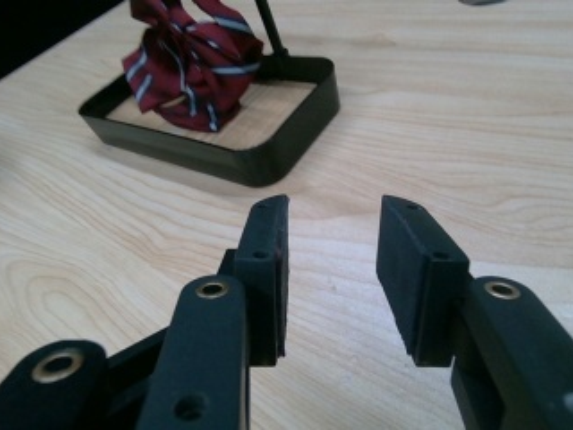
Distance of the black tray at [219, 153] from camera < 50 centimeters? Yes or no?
Yes

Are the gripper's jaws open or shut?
The gripper's jaws are open.

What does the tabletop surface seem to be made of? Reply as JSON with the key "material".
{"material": "wood or wood-effect laminate"}

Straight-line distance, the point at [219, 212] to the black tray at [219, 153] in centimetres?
3.5 centimeters

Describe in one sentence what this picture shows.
A black two-fingered gripper is in front of a dark tray that holds a bunched-up, dark red striped item on a pale tabletop.

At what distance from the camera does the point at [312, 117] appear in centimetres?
23.9 centimeters

